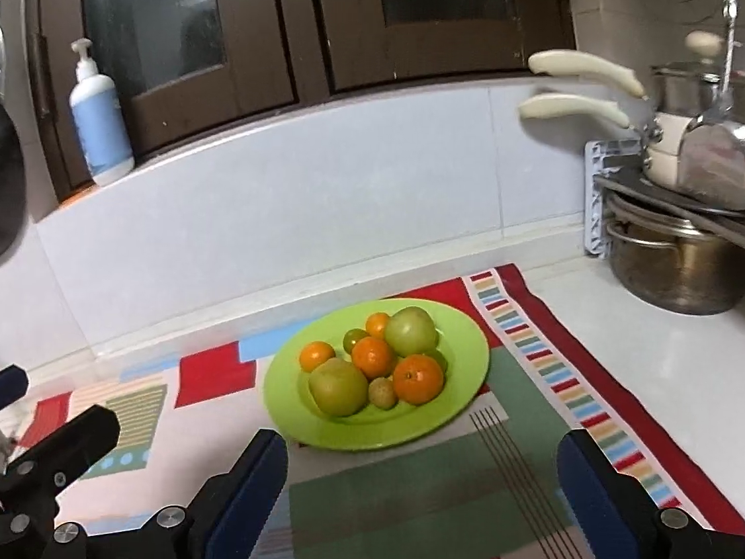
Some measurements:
Teleop here, how wide is the large orange at <417, 376> so I can set the jaws?
(A) 24 millimetres
(B) 14 millimetres
(C) 42 millimetres
(D) 72 millimetres
Answer:
C
Please give distance of the large orange at <417, 376> from the soap bottle at <116, 155>.
(A) 423 millimetres
(B) 266 millimetres
Answer:
A
